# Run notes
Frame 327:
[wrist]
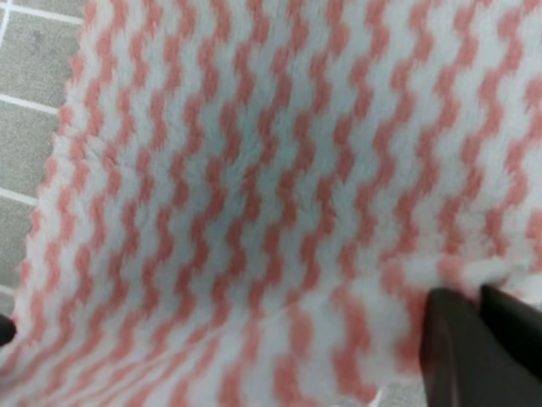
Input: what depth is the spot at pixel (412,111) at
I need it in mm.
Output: 162
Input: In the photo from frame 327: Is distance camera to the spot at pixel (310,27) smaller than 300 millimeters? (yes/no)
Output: Yes.
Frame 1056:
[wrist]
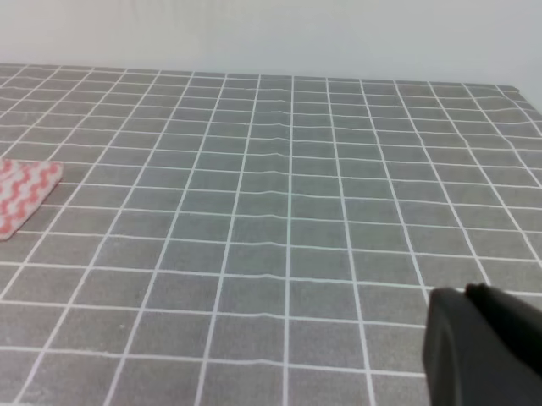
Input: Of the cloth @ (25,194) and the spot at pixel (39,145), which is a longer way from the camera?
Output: spot at pixel (39,145)
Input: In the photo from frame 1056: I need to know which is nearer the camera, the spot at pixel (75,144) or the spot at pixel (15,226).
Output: spot at pixel (15,226)
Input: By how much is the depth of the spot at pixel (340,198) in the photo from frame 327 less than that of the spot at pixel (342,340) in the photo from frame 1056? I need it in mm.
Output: 130
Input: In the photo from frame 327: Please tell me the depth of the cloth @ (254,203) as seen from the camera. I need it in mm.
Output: 172
